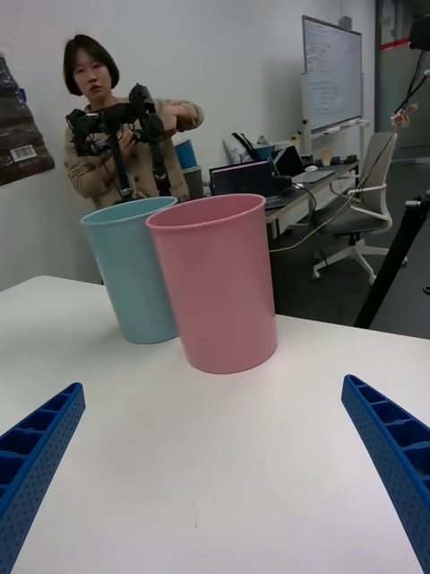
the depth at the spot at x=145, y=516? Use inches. It's 12.6 in away.
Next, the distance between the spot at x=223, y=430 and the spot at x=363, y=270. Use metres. Around 2.327 m, point to point.
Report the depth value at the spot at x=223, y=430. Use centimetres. I'd say 39.8 cm.
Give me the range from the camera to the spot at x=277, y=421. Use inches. Close to 15.5 in.
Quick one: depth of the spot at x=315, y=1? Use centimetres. 352.2 cm or so.
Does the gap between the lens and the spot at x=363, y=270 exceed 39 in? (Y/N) Y
